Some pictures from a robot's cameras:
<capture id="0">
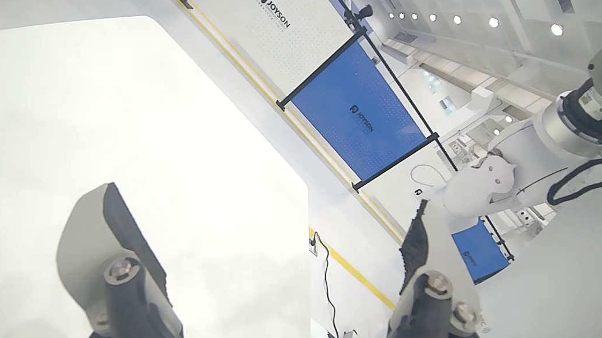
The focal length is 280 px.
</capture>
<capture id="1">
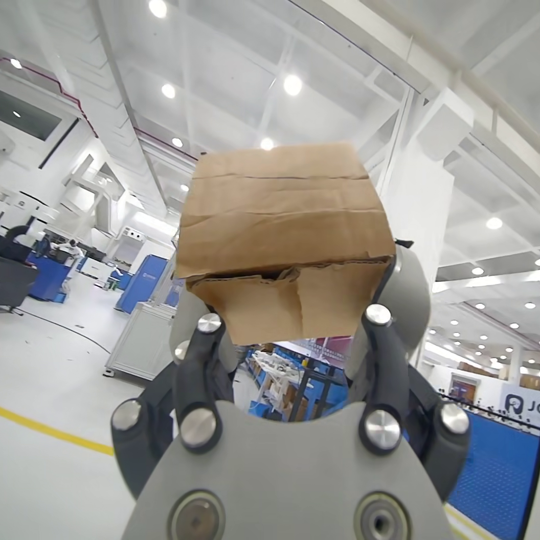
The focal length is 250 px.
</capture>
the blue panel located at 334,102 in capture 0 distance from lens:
10.1 ft
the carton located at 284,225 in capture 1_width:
0.3 ft
